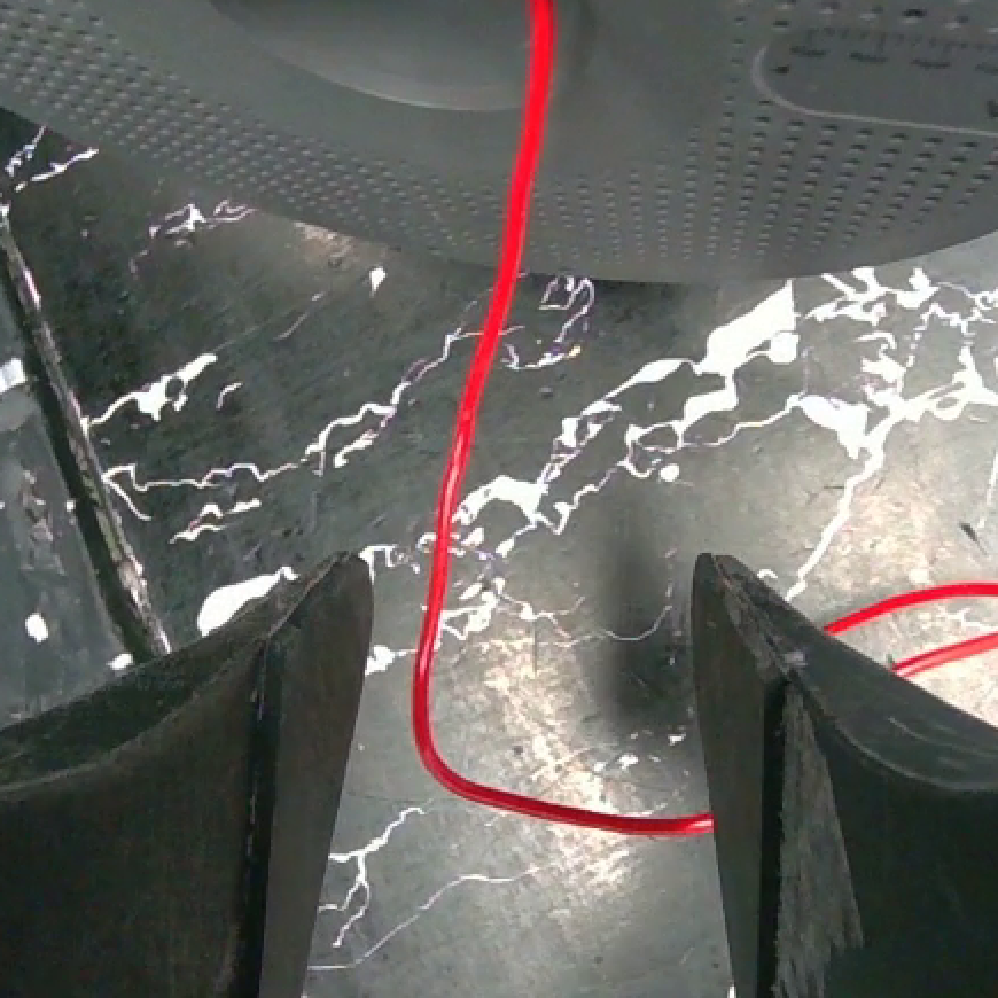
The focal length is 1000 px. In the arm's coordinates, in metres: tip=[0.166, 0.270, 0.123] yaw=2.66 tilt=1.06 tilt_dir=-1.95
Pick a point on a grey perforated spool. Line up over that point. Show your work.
Grey perforated spool: pixel (870, 67)
Going straight down, the gripper lands at: (617, 601)
Gap right in the picture ≈ 0.050 m
Gap up in the picture ≈ 0.056 m
Picture right, in the arm's axes = (cos(yaw), sin(yaw)) = (cos(2.66), sin(2.66)) = (-0.886, 0.463)
Picture up, in the arm's axes = (-sin(yaw), cos(yaw)) = (-0.463, -0.886)
Move = gap right × picture right + gap up × picture up = 0.050 × (-0.886, 0.463) + 0.056 × (-0.463, -0.886) = (-0.070, -0.026) m
Goal = tip + move = (0.166, 0.270) + (-0.070, -0.026) = (0.096, 0.244) m
Length of the move = √((-0.070)² + (-0.026)²) = 0.075 m
Lined up before moving (within 0.02 m)? 0.075 ≥ 0.02, so no
